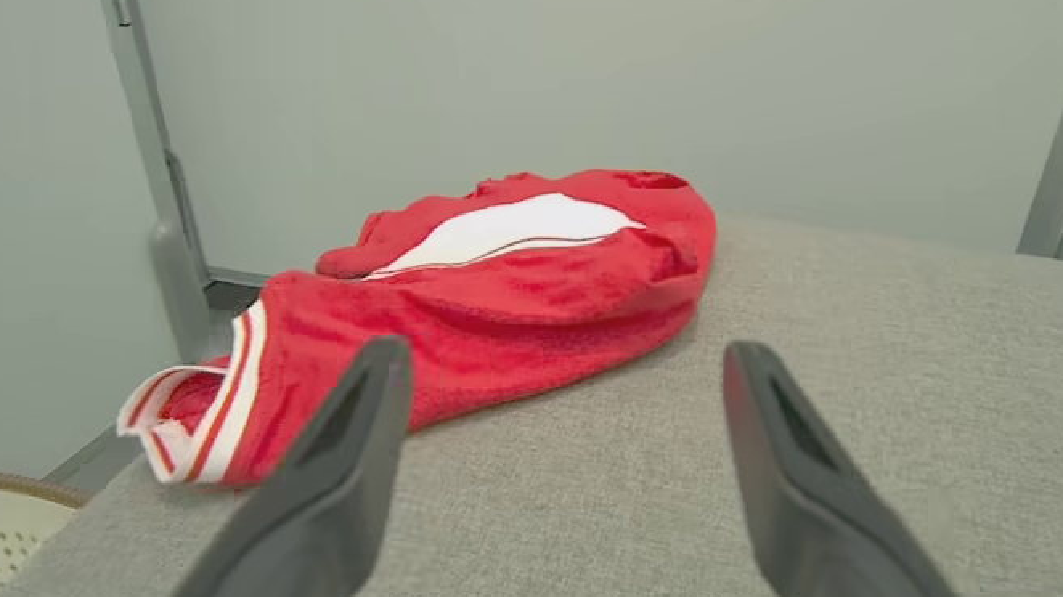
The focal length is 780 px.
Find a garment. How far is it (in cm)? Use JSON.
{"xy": [532, 278], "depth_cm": 34.8}
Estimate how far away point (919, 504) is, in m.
0.273
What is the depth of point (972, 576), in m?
0.248
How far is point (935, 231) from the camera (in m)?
0.757
